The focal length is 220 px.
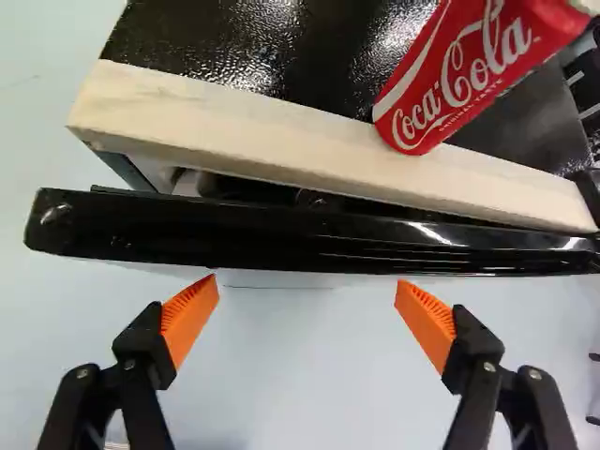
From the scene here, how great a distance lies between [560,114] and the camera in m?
0.25

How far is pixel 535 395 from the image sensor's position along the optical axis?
0.291ft

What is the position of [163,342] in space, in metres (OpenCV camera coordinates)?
(-0.074, 0.056, 0.114)

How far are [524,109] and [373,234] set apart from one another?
23.7 centimetres

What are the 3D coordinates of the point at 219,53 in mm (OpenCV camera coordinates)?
(-67, -136, 168)

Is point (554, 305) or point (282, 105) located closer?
point (282, 105)

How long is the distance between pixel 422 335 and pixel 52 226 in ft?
0.77

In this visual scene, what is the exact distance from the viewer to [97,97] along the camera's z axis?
13.7cm

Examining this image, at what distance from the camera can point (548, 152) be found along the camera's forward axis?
0.23 meters

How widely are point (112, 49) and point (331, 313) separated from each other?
92.4cm

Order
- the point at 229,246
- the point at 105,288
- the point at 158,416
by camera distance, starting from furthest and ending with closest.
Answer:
1. the point at 105,288
2. the point at 229,246
3. the point at 158,416

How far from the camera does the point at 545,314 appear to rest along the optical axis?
1.22 meters

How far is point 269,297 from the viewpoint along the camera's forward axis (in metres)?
0.85

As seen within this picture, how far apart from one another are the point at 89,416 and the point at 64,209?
11.2 centimetres

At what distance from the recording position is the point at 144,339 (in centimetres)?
11.2

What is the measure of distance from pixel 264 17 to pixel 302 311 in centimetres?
85.4

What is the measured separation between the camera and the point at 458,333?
0.387ft

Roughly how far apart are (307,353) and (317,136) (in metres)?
0.87

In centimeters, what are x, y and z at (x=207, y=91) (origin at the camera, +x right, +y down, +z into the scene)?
(-6.9, -9.7, 15.3)

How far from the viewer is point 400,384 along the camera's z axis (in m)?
0.92

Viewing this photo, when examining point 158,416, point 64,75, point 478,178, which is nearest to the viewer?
point 158,416

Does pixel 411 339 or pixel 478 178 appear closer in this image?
pixel 478 178

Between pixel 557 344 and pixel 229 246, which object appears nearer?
pixel 229 246
